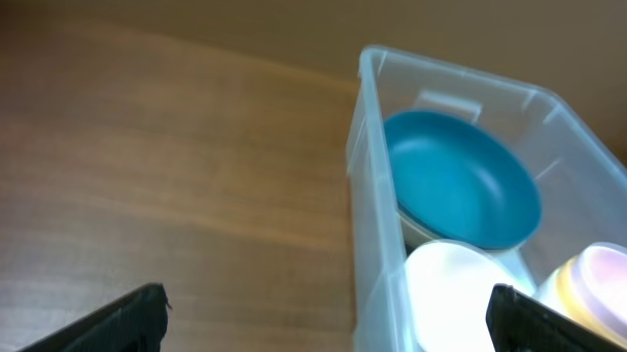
fingertips to the blue bowl at [466, 191] under 30 cm? Reply YES or NO.
=> NO
How much farther forward along the gripper's axis is the container at [599, 207] than the fingertips?
=> 23.7 cm
Horizontal alignment with the container at [599, 207] requires moving which way, left or right?
=> Right
